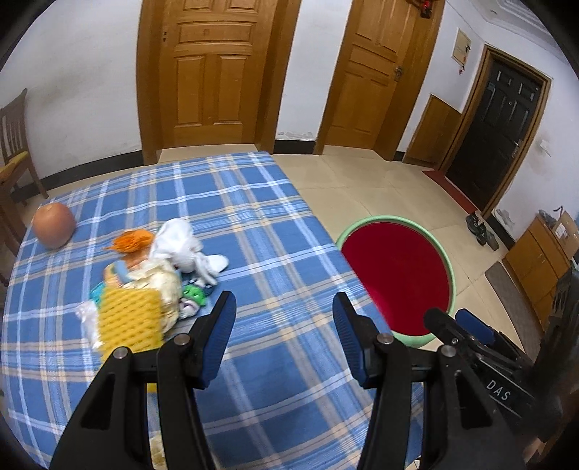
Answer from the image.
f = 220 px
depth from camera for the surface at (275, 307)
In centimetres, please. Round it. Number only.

23

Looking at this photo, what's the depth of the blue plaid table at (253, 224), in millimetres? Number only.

301

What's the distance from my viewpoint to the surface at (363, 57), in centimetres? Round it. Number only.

135

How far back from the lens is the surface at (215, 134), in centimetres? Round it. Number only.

158

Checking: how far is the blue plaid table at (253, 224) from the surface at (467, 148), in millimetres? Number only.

3047

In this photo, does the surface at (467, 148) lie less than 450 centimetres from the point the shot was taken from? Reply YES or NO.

YES

